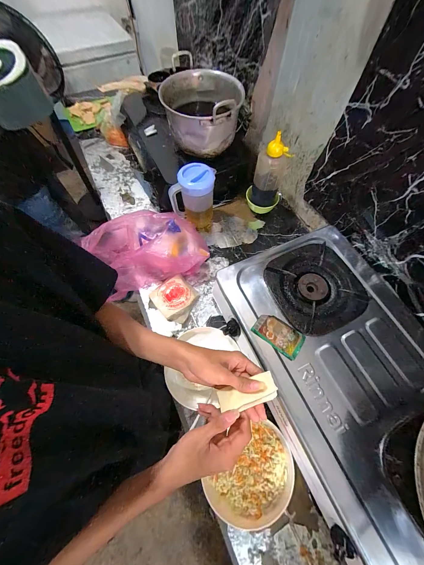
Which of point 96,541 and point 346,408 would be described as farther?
point 346,408

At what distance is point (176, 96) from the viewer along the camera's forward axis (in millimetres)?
700

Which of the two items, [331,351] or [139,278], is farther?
[139,278]

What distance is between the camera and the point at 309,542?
42.2cm

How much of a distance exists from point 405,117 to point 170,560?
1678 mm

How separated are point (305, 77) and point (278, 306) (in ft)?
1.924

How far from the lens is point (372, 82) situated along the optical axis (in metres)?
0.416

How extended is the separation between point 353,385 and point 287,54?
80.2 centimetres

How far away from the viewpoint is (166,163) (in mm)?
777

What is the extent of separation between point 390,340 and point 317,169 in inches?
18.64

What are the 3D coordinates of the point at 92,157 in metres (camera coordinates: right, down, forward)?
(-0.458, -0.481, 0.870)

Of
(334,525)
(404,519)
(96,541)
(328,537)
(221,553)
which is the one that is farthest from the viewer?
(221,553)

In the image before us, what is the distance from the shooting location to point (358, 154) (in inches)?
19.63

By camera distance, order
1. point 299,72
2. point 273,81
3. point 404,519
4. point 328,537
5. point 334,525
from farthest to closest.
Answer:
point 273,81
point 299,72
point 328,537
point 334,525
point 404,519

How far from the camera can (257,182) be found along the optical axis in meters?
0.674

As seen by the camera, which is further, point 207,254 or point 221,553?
point 221,553

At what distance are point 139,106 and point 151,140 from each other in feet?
0.556

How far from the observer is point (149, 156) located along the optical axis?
0.804 m

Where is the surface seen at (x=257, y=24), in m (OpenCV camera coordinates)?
(0.120, -0.678, 0.584)

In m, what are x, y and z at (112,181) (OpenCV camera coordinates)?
(-0.363, -0.372, 0.825)

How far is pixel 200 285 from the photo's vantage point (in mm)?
661

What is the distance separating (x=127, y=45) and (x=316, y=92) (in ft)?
3.335

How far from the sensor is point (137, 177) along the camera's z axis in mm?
832
